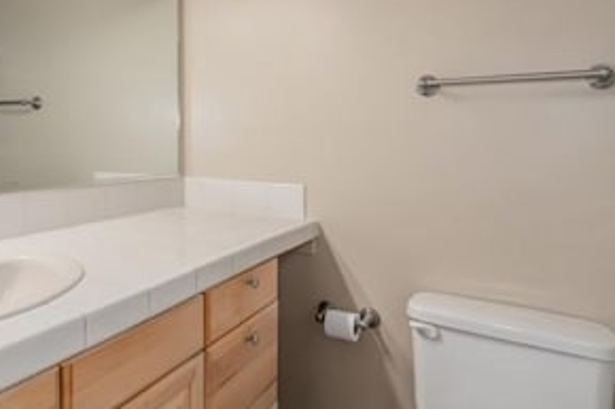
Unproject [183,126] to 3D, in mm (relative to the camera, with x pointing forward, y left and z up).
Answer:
(1813, 494, 315)

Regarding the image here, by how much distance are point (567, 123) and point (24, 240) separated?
1454 mm

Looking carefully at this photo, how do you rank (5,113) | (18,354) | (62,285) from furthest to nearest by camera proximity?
(5,113), (62,285), (18,354)

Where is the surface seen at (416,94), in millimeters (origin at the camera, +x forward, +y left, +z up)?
(1463, -314, 342)

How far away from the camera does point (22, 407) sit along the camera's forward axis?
0.67m

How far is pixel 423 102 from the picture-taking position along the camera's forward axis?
1.46 m

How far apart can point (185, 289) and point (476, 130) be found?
925mm

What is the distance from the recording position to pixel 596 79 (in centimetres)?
126

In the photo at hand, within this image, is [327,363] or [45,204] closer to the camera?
[45,204]

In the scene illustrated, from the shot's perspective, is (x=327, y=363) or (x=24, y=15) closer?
(x=24, y=15)

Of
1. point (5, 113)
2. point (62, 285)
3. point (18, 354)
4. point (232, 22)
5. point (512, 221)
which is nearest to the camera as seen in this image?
point (18, 354)

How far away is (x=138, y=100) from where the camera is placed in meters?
1.67

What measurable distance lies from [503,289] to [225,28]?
1.24 meters

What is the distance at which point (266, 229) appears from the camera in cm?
145

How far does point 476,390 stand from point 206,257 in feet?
2.54

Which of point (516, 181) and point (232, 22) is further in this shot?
point (232, 22)

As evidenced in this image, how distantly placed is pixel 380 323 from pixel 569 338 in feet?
1.73

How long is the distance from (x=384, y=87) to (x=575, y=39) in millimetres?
503

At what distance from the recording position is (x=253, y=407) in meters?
1.33

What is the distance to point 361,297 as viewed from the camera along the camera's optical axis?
5.31 ft

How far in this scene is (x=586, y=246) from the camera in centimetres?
136

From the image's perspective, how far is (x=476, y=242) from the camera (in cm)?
146

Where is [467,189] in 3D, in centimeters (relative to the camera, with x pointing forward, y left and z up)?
(145, -44, 6)
